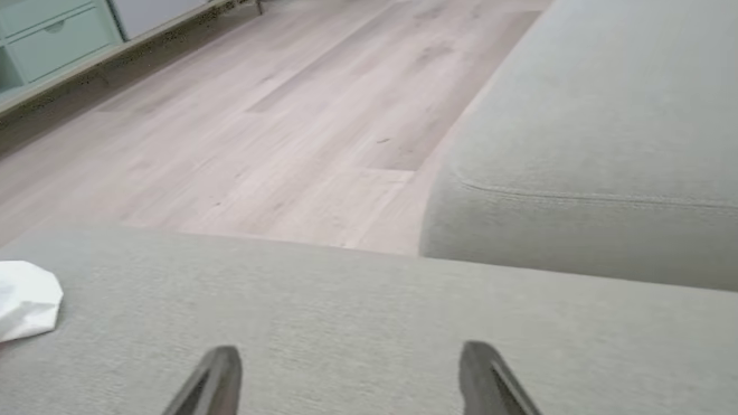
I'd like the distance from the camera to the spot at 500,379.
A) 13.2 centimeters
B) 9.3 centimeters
B)
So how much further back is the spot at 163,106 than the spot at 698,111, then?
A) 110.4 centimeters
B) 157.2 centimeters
B)
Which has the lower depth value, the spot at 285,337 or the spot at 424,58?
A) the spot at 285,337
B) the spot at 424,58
A)
